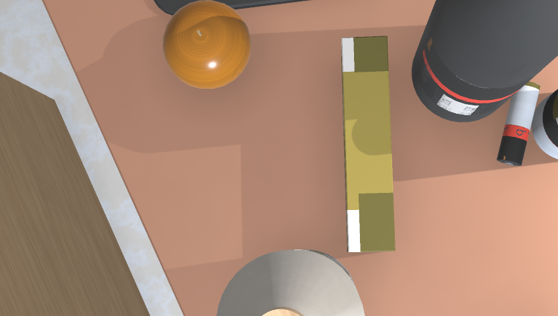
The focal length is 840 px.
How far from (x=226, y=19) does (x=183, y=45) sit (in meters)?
0.041

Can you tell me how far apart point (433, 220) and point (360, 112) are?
0.131 meters

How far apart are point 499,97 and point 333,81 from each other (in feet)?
0.567

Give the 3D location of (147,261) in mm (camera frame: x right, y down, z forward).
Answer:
(-260, 204, 1659)

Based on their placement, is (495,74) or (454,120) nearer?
(495,74)

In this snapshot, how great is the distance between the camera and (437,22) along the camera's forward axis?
0.545 m

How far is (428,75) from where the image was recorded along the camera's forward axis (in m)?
0.647

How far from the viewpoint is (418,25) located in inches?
29.19

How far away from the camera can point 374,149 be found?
65.2 centimetres

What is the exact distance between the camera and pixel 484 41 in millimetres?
492

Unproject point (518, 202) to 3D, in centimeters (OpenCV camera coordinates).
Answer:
(20.4, 3.8, 71.9)

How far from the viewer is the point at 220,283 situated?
0.730 meters

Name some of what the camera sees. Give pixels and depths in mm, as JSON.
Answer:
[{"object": "box", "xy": [367, 145], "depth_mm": 653}, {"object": "battery", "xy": [518, 125], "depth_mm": 705}]

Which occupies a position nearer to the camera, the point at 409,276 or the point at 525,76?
the point at 525,76

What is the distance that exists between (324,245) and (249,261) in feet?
0.216

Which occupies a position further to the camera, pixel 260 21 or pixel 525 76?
pixel 260 21

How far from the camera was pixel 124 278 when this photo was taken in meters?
1.586

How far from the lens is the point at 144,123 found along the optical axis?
75.0 centimetres
